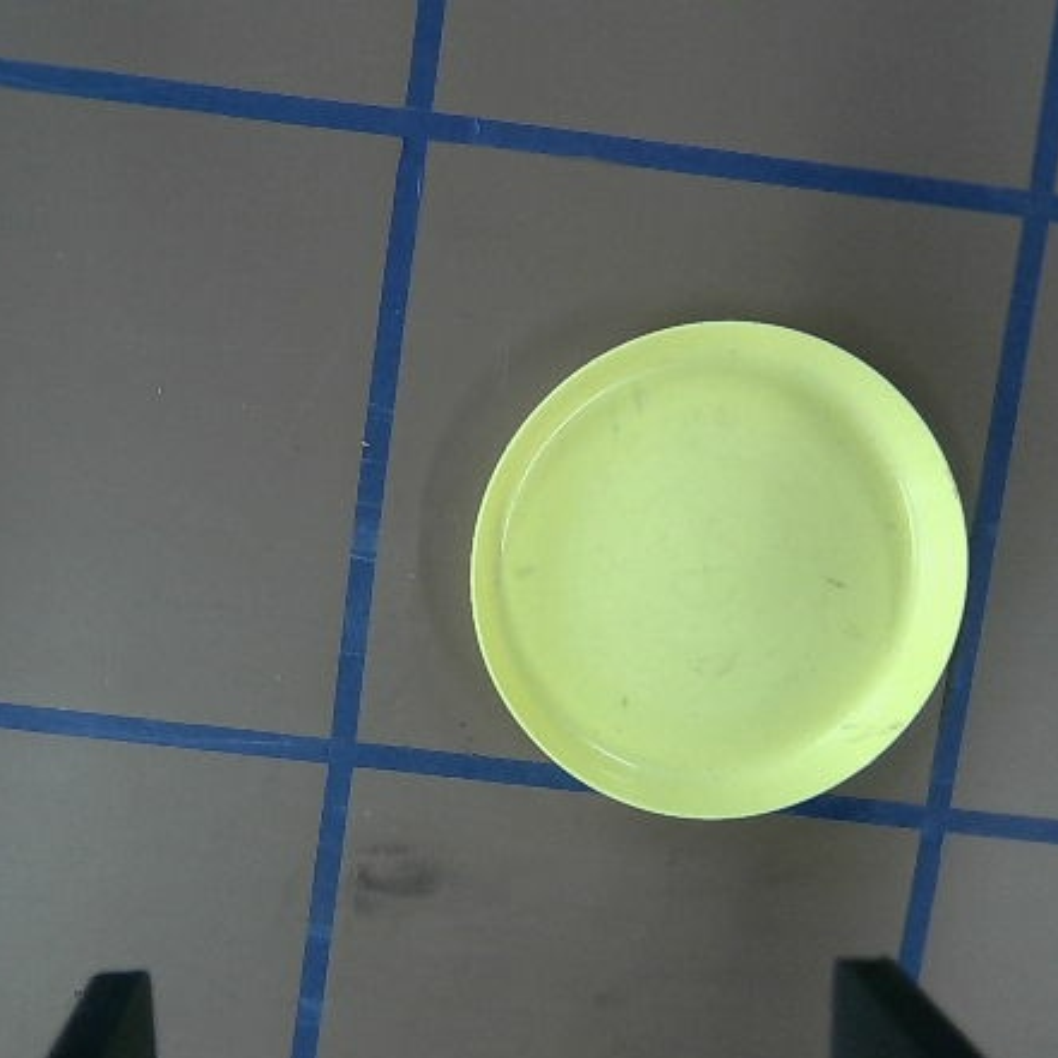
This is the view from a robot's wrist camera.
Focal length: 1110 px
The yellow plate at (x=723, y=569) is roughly 18.7 cm across.
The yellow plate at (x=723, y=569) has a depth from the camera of 42.7 cm.
